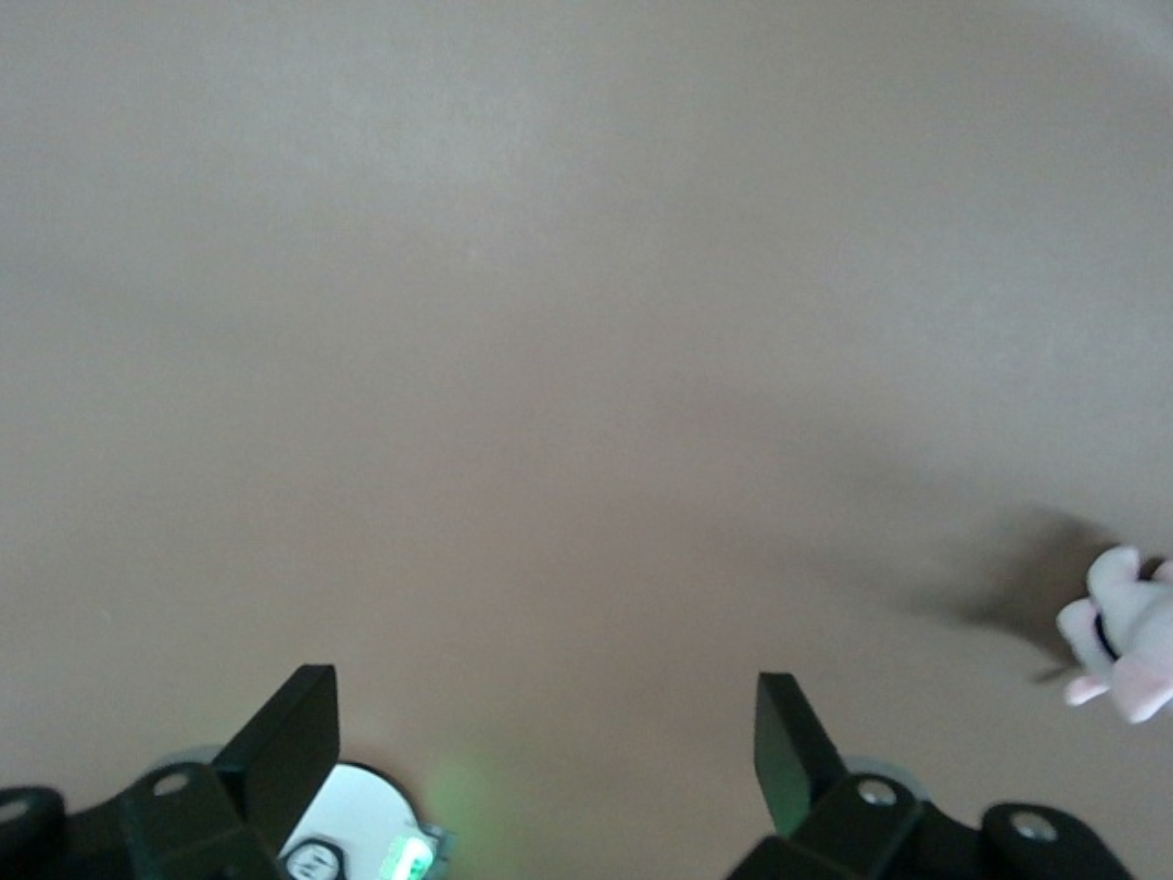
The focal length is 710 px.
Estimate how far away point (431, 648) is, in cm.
66.4
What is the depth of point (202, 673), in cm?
69.3
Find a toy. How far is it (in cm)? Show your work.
Pixel: (1118, 631)
Endpoints: (1115, 549), (1115, 703)
Apparent size = 703 - 549 = 154 px
Real size ~ 12.2 cm
Distance = focal length * real size / apparent size = 710 * 12.2 / 154 = 56.2 cm
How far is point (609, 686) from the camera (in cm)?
65.8
